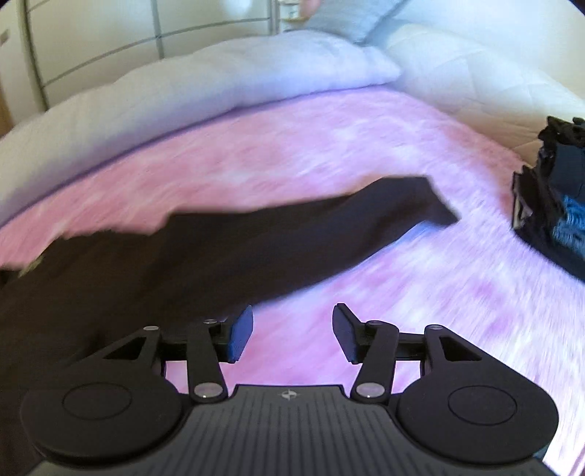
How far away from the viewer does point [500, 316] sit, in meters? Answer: I'd estimate 0.238 m.
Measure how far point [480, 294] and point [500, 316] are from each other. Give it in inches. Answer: roughly 1.5 in
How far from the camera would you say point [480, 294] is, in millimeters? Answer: I'd say 260 mm.
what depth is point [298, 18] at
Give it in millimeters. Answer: About 1327 mm.
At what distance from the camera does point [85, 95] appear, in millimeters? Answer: Close to 541 mm.
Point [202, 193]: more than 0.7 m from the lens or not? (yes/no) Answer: no
